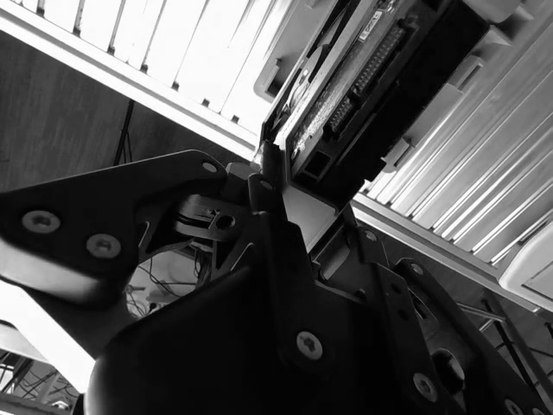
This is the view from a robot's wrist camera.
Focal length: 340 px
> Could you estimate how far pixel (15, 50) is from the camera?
About 114.0 centimeters.
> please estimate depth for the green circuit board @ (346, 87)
Approximately 11.6 centimeters.
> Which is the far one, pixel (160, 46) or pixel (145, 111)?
I think pixel (145, 111).
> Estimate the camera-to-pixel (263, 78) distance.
I'd say 37.9 centimeters.
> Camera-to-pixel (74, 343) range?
Its depth is about 6.3 centimeters.
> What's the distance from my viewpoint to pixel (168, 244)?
10.4 centimeters, roughly.
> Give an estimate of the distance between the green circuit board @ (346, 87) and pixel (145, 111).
About 123.8 centimeters.
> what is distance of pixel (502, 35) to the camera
Approximately 32.3 centimeters.
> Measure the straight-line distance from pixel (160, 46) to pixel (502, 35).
That's roughly 35.3 centimeters.
